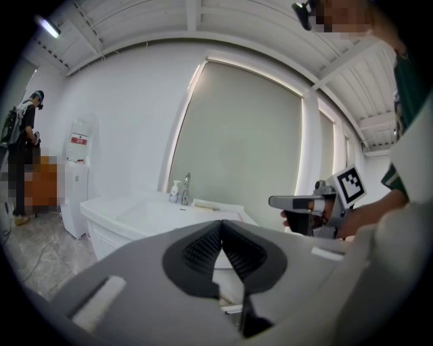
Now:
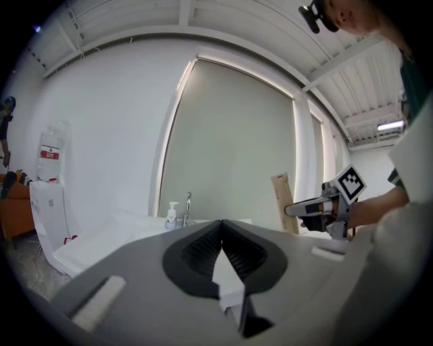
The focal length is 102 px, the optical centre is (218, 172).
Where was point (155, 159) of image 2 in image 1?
[167, 146]
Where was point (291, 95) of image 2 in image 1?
[300, 93]
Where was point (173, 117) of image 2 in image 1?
[184, 114]
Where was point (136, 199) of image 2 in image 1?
[149, 176]
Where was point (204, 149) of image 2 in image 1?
[209, 141]
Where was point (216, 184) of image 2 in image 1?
[217, 171]
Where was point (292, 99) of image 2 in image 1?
[301, 97]
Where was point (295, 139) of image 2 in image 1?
[302, 138]
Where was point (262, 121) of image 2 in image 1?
[266, 118]
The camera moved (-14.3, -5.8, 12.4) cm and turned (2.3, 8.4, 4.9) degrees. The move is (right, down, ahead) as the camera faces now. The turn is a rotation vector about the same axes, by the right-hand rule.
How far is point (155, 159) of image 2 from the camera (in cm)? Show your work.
In image 1: (167, 146)
Lens distortion: too large to triangulate
Depth by eye ≈ 61.5 cm
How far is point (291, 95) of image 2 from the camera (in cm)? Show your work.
In image 1: (300, 93)
Lens distortion: too large to triangulate
Depth by eye ≈ 123.0 cm
